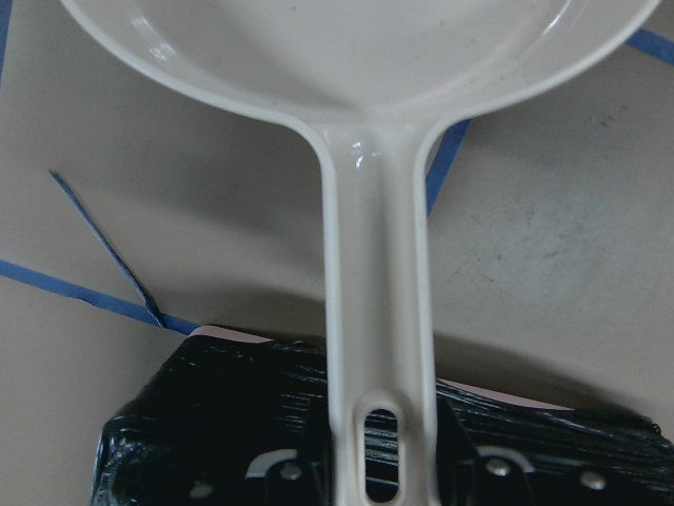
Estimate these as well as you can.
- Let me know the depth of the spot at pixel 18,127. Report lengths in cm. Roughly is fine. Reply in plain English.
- In camera coordinates, the spot at pixel 18,127 has a depth of 26 cm.
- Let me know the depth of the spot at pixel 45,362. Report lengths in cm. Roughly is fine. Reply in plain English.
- In camera coordinates, the spot at pixel 45,362 has a depth of 30 cm.
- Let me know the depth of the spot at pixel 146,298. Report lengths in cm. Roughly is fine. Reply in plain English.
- In camera coordinates, the spot at pixel 146,298 has a depth of 29 cm.
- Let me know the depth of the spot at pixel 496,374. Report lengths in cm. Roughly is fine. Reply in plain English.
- In camera coordinates, the spot at pixel 496,374 has a depth of 30 cm.
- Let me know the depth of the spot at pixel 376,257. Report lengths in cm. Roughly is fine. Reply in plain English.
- In camera coordinates, the spot at pixel 376,257 has a depth of 15 cm.
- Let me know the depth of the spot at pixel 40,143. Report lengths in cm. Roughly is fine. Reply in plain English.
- In camera coordinates, the spot at pixel 40,143 has a depth of 26 cm.
